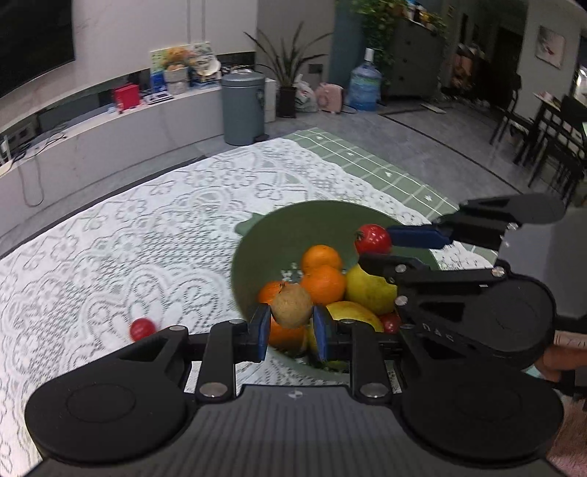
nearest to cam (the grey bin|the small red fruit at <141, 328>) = the small red fruit
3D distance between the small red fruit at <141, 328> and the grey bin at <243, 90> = 52.6 inches
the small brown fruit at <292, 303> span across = 0.9 inches
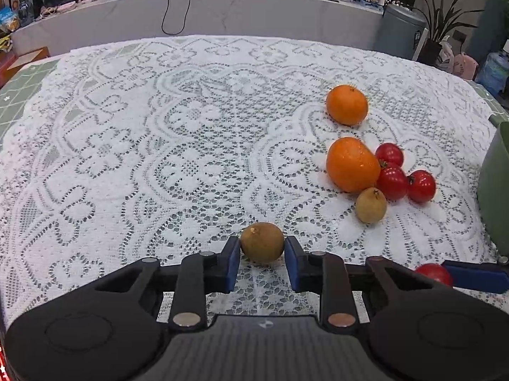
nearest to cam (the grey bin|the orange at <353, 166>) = the orange
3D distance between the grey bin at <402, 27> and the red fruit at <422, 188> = 53.6 inches
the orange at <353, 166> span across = 1.8 inches
